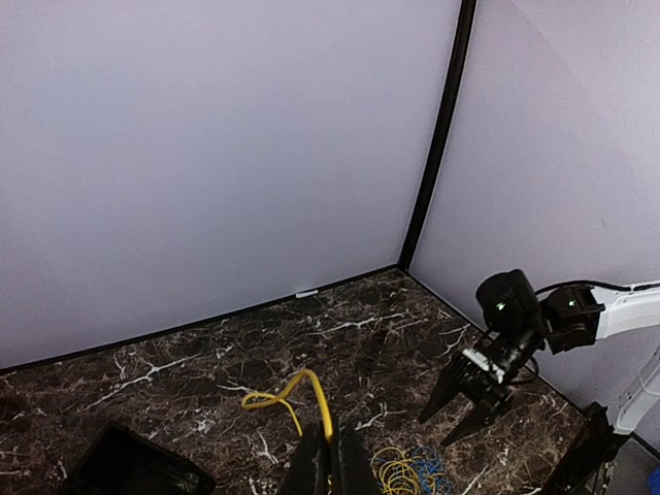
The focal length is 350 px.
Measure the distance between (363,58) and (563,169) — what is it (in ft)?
1.70

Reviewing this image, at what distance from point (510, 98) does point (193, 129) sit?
2.402 ft

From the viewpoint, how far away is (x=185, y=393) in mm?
586

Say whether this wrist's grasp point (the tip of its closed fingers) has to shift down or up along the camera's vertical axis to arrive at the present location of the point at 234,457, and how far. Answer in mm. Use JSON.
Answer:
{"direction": "down", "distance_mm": 285}

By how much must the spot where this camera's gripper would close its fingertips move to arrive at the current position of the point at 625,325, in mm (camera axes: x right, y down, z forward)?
(396, 46, 245)

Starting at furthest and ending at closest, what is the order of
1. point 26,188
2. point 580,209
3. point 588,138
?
point 580,209
point 588,138
point 26,188

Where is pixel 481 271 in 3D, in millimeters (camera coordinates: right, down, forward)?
(447, 64, 922)

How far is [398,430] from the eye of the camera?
584mm

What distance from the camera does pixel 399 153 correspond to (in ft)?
2.93

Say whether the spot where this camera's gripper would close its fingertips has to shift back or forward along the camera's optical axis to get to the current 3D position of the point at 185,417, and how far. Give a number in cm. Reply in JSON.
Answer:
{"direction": "forward", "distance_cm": 45.1}

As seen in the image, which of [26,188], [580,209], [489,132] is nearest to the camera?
[26,188]

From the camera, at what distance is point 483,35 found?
0.74 metres

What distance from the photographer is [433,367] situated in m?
0.73

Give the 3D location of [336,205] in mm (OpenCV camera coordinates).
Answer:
(37, -105, 858)

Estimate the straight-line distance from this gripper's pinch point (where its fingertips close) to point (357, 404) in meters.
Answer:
0.59

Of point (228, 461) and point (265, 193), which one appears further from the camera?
point (265, 193)

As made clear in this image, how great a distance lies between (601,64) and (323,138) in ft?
2.15

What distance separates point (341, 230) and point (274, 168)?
27.8 cm

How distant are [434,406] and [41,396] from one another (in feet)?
2.27

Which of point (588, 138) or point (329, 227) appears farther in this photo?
point (329, 227)

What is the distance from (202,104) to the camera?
55.2 centimetres

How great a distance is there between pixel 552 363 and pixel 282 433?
27.72 inches

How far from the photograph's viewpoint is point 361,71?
697 mm

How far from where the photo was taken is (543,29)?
60.1 cm

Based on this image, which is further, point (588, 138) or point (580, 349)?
point (580, 349)

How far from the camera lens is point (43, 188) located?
0.45 m

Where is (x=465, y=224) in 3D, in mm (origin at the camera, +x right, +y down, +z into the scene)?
(405, -69, 939)
